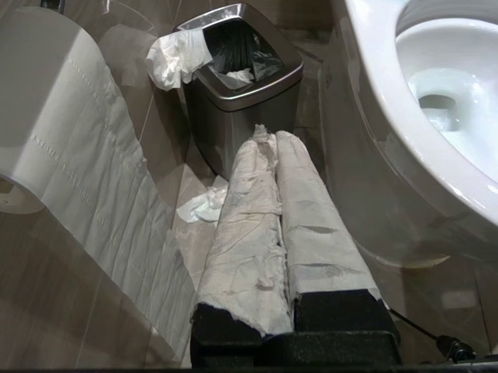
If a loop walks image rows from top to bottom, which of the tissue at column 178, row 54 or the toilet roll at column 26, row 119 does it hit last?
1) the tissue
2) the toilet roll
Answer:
2
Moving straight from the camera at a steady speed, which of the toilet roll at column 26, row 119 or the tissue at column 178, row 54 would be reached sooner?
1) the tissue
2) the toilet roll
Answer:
2
